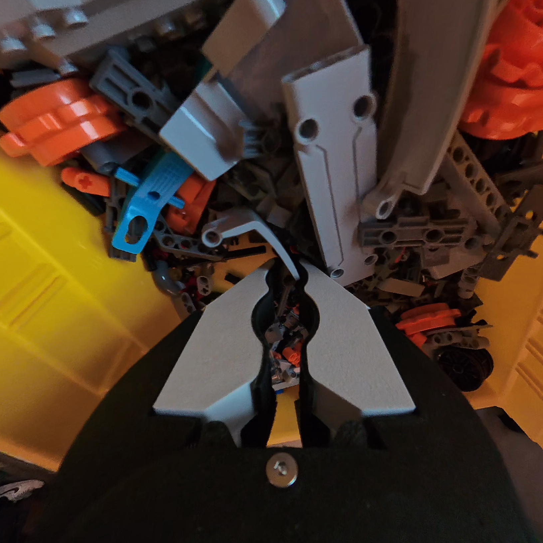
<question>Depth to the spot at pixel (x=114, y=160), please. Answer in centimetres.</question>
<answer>about 10.2 cm</answer>
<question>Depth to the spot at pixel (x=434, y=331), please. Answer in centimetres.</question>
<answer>about 16.4 cm</answer>
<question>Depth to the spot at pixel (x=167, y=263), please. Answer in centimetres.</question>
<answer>about 15.8 cm</answer>
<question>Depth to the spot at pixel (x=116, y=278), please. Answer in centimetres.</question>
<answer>about 13.2 cm</answer>
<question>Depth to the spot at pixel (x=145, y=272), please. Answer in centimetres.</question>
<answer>about 15.0 cm</answer>
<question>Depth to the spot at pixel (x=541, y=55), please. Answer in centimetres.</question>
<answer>about 6.9 cm</answer>
